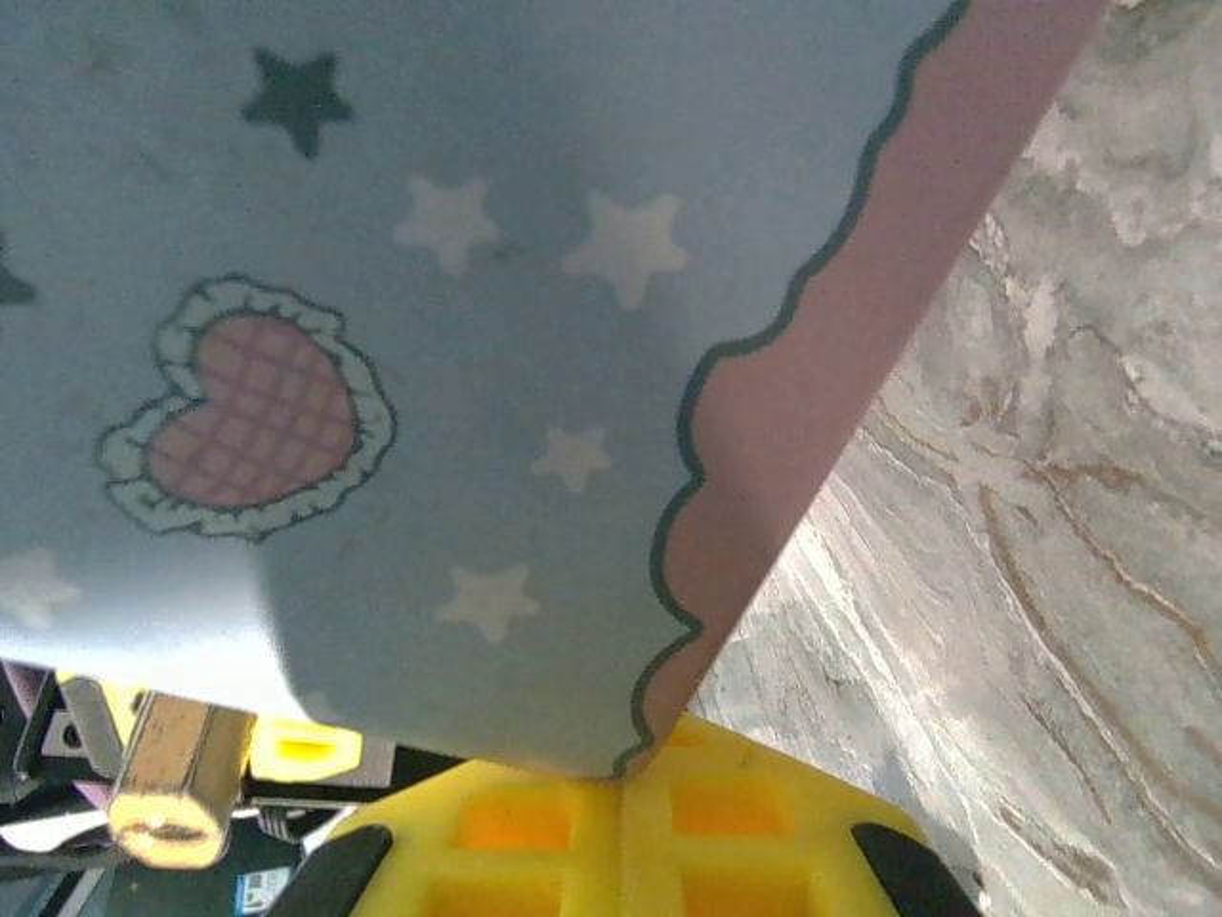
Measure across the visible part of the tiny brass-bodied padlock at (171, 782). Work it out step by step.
Physical span ≈ 1.4 cm
Opposite edges: (121, 770), (240, 800)
Span in the image = sqrt((240 - 121)^2 + (800 - 770)^2) = 123 px
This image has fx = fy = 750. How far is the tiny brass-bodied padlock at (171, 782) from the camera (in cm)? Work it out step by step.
Depth = focal length * physical span / span in the image = 750 * 1.4 / 123 = 8.5 cm
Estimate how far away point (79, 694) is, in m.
0.12
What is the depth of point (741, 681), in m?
0.28
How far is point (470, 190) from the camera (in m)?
0.05
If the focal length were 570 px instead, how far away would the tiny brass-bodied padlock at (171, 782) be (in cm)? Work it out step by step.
Depth = focal length * physical span / span in the image = 570 * 1.4 / 123 = 6.5 cm
